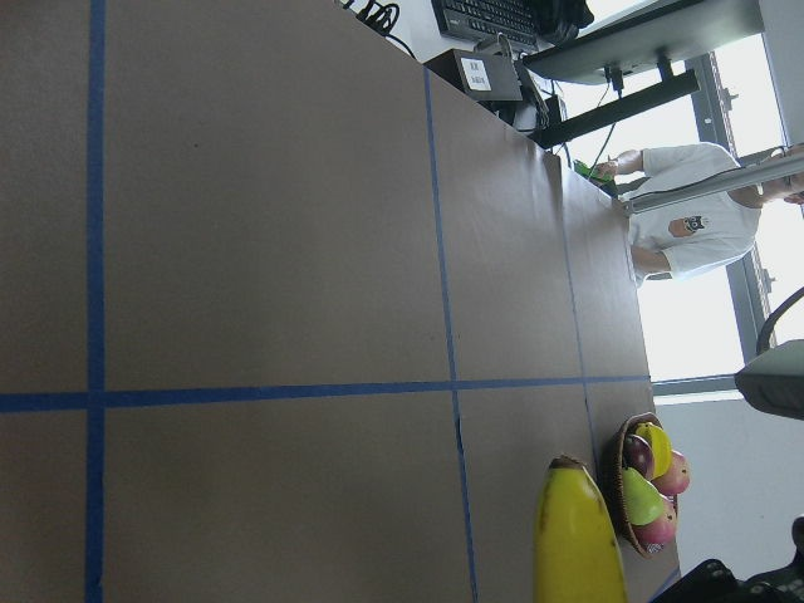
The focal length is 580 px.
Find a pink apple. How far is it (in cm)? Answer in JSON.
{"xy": [660, 530], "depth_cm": 93.9}
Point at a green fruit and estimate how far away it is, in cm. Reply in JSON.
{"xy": [643, 499], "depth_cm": 90.4}
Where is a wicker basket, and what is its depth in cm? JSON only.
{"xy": [612, 452], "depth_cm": 98.3}
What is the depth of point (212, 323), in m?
0.419
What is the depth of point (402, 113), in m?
0.668
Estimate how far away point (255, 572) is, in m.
0.411
